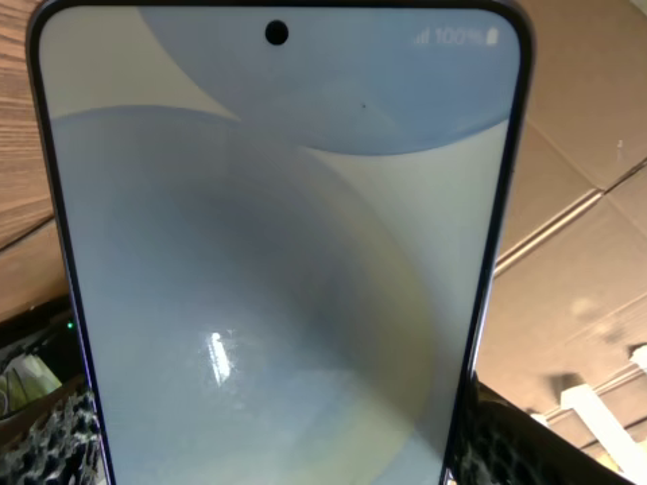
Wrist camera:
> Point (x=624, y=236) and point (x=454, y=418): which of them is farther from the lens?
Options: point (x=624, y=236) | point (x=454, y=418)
point (x=624, y=236)
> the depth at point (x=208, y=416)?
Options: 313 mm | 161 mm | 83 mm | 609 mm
83 mm
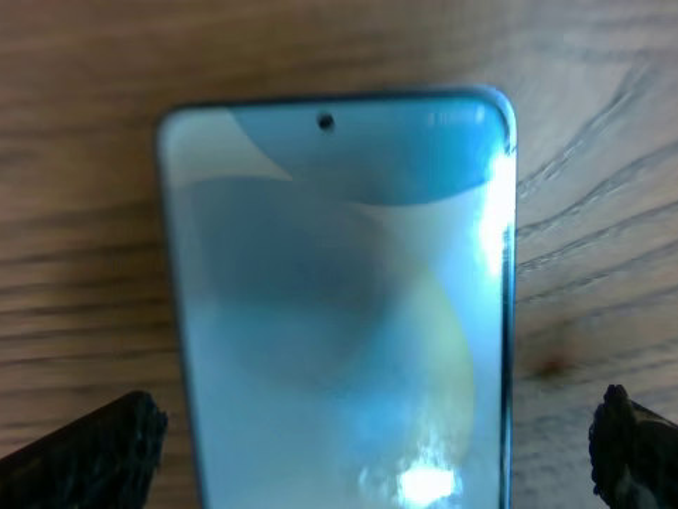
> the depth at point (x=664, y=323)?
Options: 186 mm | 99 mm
99 mm
